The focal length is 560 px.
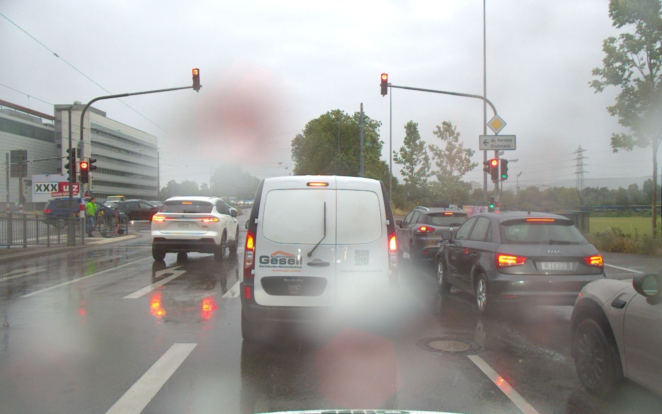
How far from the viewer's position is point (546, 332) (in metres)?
7.16

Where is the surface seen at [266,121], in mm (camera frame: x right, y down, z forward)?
(-707, -790, 5656)

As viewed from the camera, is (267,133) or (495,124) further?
(495,124)

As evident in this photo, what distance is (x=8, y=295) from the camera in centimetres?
1516

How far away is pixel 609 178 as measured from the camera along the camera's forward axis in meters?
21.9

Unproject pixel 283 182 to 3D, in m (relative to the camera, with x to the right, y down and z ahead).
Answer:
(-0.56, -0.21, 5.82)

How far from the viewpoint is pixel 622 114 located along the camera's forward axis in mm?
16804

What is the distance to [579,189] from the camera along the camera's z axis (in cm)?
2233

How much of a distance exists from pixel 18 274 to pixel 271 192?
12.9m

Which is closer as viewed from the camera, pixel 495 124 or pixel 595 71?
pixel 595 71

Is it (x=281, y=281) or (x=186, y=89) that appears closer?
(x=281, y=281)

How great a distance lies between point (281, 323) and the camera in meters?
5.65

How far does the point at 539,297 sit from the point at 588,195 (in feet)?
55.4

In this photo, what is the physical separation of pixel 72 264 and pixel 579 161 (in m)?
19.4

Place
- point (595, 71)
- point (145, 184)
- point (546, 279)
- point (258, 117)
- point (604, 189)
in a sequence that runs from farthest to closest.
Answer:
1. point (604, 189)
2. point (595, 71)
3. point (145, 184)
4. point (546, 279)
5. point (258, 117)

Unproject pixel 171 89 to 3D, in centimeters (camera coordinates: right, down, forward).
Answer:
(-677, -444, 2283)

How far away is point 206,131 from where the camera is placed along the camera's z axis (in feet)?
46.2

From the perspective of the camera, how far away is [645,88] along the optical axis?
16.3 metres

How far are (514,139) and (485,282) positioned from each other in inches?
657

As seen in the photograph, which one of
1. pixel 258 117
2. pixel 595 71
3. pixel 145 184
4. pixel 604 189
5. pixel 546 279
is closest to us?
pixel 258 117

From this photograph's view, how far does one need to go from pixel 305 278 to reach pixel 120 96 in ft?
64.4

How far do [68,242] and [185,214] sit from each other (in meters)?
6.88

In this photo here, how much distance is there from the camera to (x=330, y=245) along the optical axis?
576 centimetres
